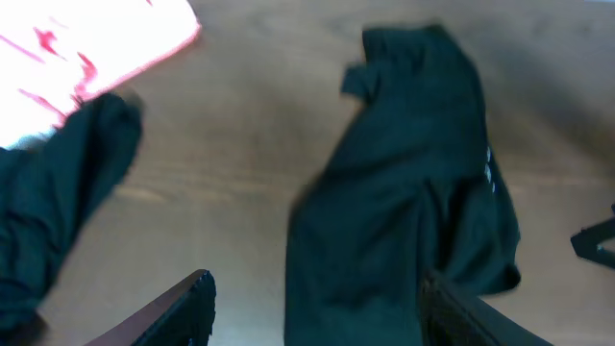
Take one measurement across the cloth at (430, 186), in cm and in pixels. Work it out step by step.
Actual size ≈ 23.0 cm
Endpoints: (312, 186), (505, 186)
Size in pixels = 505 - 312 = 193 px
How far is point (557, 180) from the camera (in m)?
0.407
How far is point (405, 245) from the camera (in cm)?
30.7
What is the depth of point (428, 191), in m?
0.333
